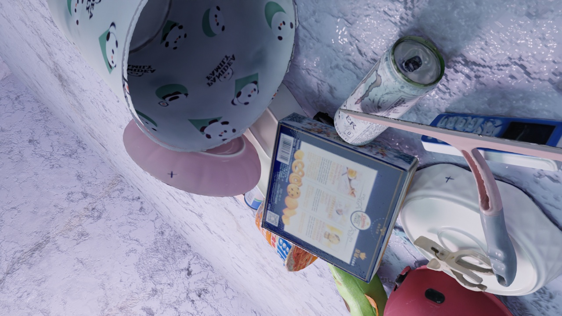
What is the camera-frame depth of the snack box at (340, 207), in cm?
54.9
